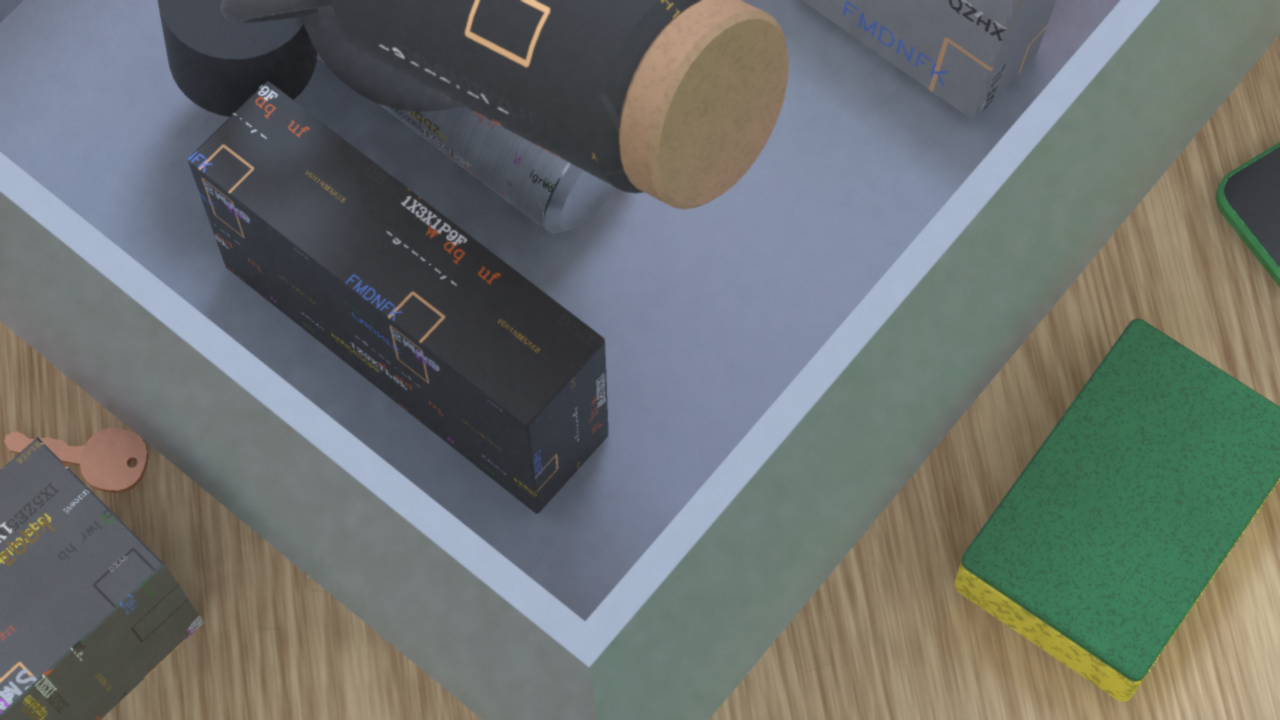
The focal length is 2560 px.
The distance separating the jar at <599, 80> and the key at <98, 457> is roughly 0.305 m.
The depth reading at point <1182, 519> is 0.885 m.
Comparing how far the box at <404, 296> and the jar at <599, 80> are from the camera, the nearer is the jar.
